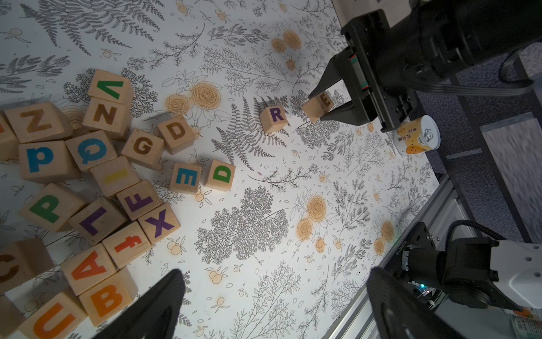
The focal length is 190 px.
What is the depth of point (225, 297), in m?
0.236
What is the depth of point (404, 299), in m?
0.068
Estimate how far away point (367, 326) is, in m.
0.322
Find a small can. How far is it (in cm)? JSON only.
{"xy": [416, 137], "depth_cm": 41.6}
